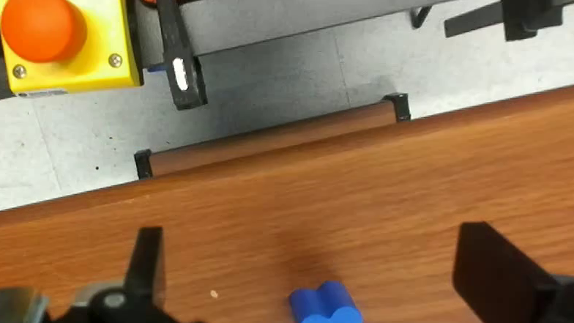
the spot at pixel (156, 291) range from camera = 12.7 cm.
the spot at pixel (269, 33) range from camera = 36.3 cm.
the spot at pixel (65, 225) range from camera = 32.2 cm.
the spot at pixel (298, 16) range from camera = 36.3 cm.
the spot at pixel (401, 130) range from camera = 34.7 cm.
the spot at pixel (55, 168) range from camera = 103.1 cm.
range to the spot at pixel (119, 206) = 32.5 cm.
